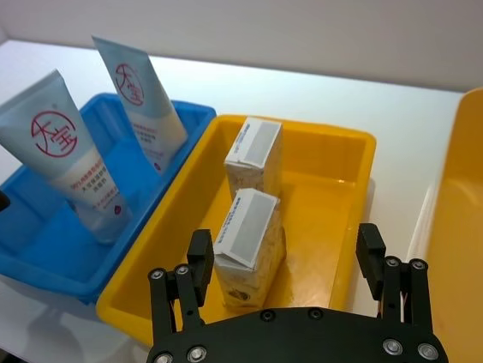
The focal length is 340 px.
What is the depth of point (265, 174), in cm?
28.7
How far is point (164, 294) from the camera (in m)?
0.146
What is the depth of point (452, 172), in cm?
35.7
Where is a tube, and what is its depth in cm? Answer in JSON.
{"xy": [159, 130], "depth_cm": 32.6}
